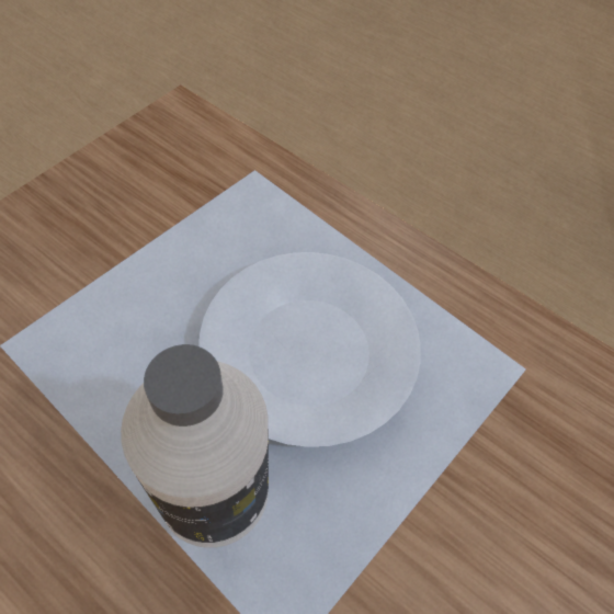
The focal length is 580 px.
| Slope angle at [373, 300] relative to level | 27° |
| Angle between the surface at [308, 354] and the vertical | 90° |
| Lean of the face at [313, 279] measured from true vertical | 63° |
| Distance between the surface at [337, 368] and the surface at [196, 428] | 18.2 cm |
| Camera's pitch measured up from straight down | 33° |
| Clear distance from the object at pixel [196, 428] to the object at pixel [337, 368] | 0.5 cm |
